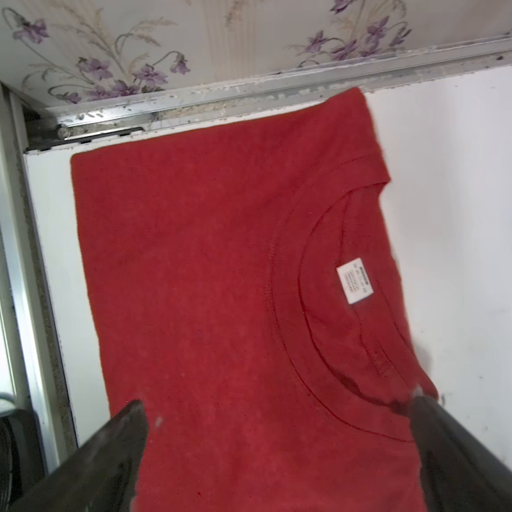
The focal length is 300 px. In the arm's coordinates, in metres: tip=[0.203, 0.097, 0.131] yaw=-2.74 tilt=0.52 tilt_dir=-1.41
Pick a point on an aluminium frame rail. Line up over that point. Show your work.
Aluminium frame rail: pixel (277, 82)
Where the gripper would land: (261, 328)
Offset right in the picture ≈ 0.020 m
Offset up in the picture ≈ 0.203 m
Picture right, in the arm's axes = (cos(yaw), sin(yaw)) = (cos(-2.74), sin(-2.74)) = (-0.920, -0.391)
Picture up, in the arm's axes = (-sin(yaw), cos(yaw)) = (0.391, -0.920)
Move = offset right × picture right + offset up × picture up = 0.020 × (-0.920, -0.391) + 0.203 × (0.391, -0.920) = (0.061, -0.195) m
Target = tip + move = (0.203, 0.097) + (0.061, -0.195) = (0.264, -0.098) m
Distance to move = √(0.061² + (-0.195)²) = 0.204 m
Lined up before the move (within 0.02 m)? 0.204 ≥ 0.02, so no
